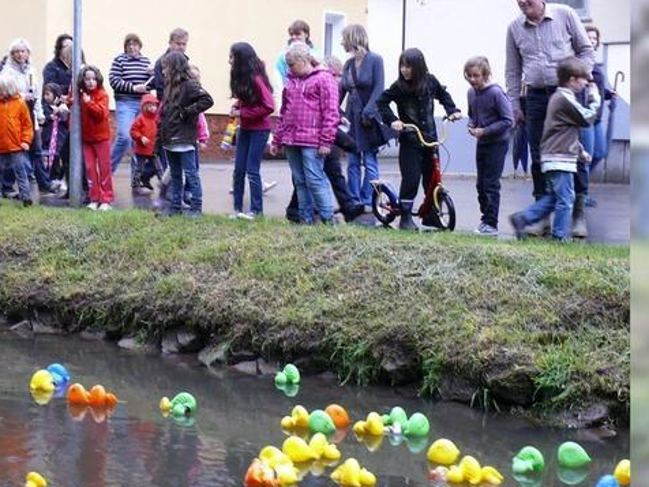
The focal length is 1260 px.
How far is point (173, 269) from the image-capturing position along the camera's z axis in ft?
29.5

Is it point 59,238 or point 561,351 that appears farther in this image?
point 59,238

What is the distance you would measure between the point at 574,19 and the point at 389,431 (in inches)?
182

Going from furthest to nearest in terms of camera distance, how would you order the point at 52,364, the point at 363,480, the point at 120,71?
the point at 120,71 > the point at 52,364 > the point at 363,480

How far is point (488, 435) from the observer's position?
6494 millimetres

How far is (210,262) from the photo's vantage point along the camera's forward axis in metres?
9.00

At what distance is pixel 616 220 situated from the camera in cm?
1204

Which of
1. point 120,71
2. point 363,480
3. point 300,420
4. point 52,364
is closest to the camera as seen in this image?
point 363,480

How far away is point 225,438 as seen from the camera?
6.34 m

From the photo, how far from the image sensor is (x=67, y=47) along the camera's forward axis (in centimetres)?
1456

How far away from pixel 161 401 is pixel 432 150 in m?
4.44

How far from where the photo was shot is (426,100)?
1067 centimetres

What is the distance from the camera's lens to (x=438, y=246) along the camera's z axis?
869 cm

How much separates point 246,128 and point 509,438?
5.61 meters

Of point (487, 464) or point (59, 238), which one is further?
point (59, 238)

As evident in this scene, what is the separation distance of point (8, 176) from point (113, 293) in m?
4.51

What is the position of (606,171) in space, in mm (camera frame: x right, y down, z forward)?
(3863, -992, 17411)

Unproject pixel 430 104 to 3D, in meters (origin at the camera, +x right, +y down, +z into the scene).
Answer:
(0.89, -1.17, 10.69)

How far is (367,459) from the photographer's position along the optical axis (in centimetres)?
604

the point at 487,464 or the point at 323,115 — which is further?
the point at 323,115

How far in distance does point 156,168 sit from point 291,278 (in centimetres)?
696

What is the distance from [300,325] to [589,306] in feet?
5.80

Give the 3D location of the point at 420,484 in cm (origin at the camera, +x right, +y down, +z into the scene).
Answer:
(42, 106, 558)
